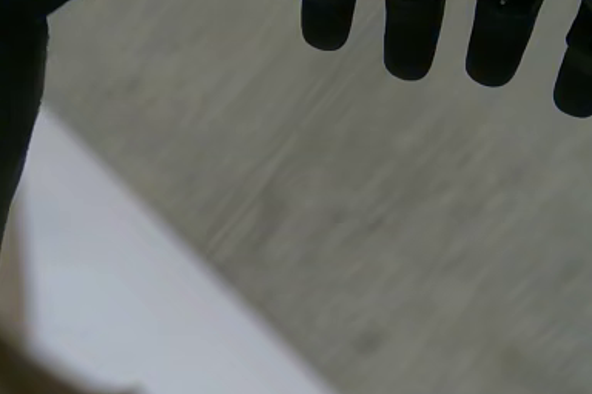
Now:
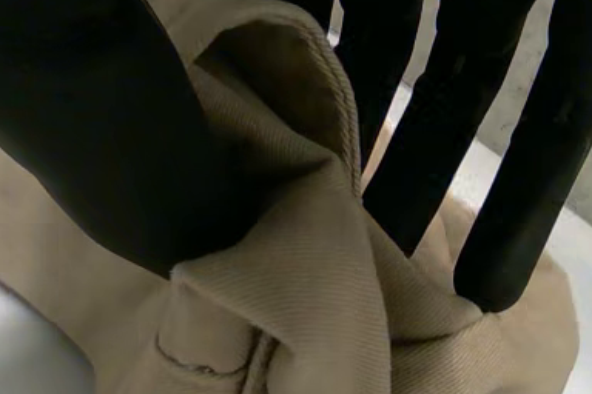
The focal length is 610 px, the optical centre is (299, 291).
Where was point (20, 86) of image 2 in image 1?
on the gripper
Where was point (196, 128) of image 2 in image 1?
on the gripper
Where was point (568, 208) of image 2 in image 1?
out of view
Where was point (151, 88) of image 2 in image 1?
on the gripper
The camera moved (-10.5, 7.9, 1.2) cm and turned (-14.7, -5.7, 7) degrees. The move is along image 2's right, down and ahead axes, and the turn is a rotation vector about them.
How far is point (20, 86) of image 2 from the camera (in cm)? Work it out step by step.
Same point in image 1: it moves with the camera, so can't triangulate
Estimated depth ≈ 6.2 cm
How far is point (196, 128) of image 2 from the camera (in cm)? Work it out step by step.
Same point in image 1: it moves with the camera, so can't triangulate
Estimated depth ≈ 8.2 cm
